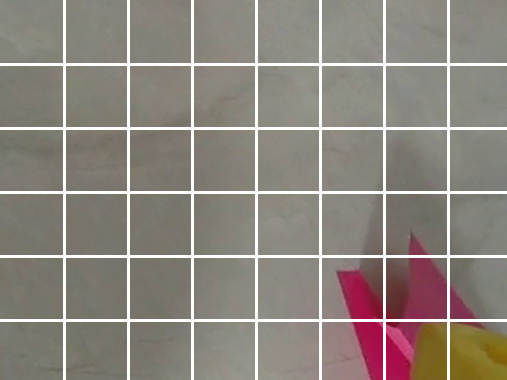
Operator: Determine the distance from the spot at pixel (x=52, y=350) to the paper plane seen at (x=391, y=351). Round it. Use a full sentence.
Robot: The vector from the spot at pixel (x=52, y=350) to the paper plane seen at (x=391, y=351) has a length of 0.18 meters.
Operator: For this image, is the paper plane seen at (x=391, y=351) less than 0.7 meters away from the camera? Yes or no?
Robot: Yes
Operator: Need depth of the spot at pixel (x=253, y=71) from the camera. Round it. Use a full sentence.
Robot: The distance between the lens and the spot at pixel (x=253, y=71) is 0.42 meters.
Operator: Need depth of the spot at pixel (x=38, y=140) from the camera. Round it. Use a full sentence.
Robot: The range from the camera to the spot at pixel (x=38, y=140) is 0.33 meters.
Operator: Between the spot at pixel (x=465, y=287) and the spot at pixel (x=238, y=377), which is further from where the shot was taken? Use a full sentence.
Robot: Of the spot at pixel (x=238, y=377) and the spot at pixel (x=465, y=287), the one with the larger depth is the spot at pixel (x=465, y=287).
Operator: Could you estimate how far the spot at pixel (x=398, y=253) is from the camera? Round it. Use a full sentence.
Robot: The range from the camera to the spot at pixel (x=398, y=253) is 0.41 meters.
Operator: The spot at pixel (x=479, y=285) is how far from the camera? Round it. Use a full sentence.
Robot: Seen from the camera, the spot at pixel (x=479, y=285) lies at a depth of 0.43 meters.
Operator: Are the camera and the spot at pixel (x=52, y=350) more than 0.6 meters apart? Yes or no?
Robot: No
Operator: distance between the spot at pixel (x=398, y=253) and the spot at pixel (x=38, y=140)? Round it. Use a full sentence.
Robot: Measured point to point, the spot at pixel (x=398, y=253) and the spot at pixel (x=38, y=140) are 0.22 meters apart.
